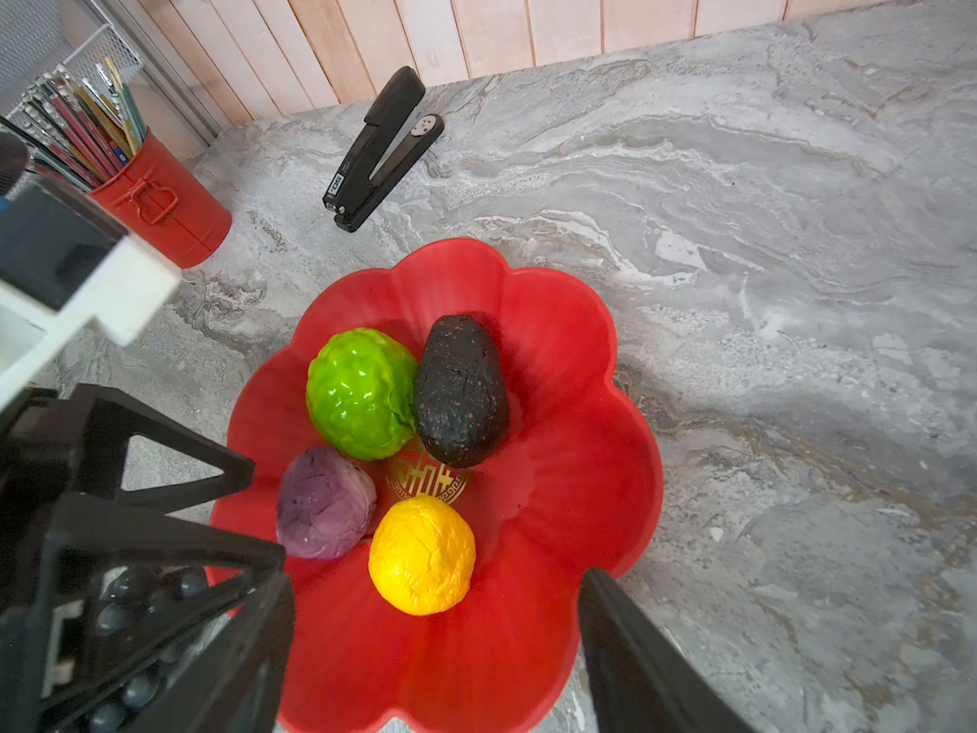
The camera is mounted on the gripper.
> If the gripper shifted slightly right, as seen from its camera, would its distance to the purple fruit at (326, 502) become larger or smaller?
Larger
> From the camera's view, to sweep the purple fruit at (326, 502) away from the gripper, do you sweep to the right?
No
